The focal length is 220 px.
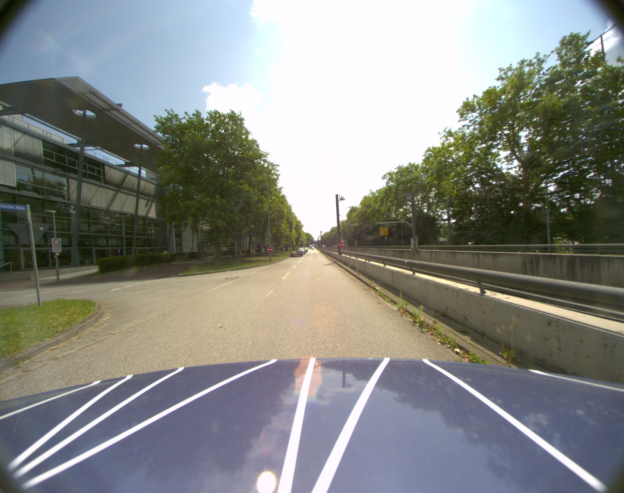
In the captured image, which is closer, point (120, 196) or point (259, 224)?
point (259, 224)

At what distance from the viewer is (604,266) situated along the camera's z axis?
7786 mm

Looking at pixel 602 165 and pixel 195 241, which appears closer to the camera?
pixel 602 165

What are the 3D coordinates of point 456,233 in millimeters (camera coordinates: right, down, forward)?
(22066, -2387, 33655)

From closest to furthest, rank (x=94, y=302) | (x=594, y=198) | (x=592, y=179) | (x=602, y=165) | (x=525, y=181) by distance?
(x=94, y=302) < (x=602, y=165) < (x=592, y=179) < (x=594, y=198) < (x=525, y=181)

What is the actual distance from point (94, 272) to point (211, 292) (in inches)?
909

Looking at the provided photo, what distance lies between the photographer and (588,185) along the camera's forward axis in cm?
1437

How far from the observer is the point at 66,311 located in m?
6.65

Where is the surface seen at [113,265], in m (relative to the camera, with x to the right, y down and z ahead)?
(-19.86, 1.65, 21.81)

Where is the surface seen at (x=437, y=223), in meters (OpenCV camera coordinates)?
(25.01, -5.12, 44.00)

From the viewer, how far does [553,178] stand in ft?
53.5

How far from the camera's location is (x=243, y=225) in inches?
924

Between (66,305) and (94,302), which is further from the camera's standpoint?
(94,302)

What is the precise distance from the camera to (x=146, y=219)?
43678 millimetres

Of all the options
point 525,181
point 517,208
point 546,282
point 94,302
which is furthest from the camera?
point 517,208

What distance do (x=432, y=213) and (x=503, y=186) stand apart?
81.5 feet

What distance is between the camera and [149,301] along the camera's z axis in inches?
328

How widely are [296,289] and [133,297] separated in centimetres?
702

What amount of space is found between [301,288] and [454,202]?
1227 inches

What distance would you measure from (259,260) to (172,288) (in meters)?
16.8

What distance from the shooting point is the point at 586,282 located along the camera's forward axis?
27.3ft

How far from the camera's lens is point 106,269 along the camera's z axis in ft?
68.8

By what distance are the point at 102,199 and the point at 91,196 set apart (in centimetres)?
162
